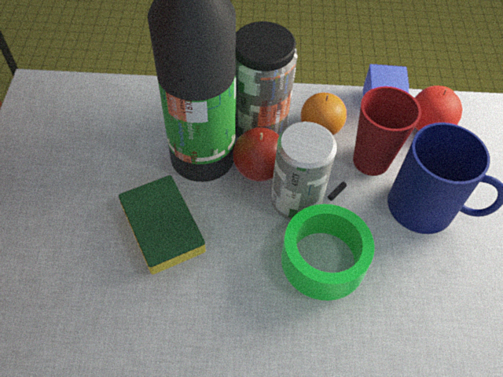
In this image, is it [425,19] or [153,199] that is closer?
[153,199]

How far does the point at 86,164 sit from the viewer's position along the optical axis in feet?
2.29

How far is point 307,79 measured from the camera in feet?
6.88

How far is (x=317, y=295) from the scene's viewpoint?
594 millimetres

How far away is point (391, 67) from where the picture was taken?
746 mm

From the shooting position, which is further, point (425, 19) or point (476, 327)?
point (425, 19)

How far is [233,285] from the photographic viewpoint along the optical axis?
0.61 m

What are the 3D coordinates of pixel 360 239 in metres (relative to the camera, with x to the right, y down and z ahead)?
(0.126, 0.059, 0.600)

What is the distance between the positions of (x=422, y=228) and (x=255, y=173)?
218mm

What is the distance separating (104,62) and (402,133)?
1749 millimetres

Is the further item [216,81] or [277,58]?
[277,58]

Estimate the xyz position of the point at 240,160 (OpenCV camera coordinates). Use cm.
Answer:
(-1.4, -3.5, 65.4)

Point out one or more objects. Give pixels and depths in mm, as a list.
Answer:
- can (302, 167): 561 mm

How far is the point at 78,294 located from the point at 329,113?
38.6cm

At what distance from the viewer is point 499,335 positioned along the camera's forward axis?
58.6 centimetres

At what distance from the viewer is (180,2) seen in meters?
0.48

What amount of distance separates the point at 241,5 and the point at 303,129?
6.301ft

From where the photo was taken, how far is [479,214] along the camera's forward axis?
63.3 centimetres
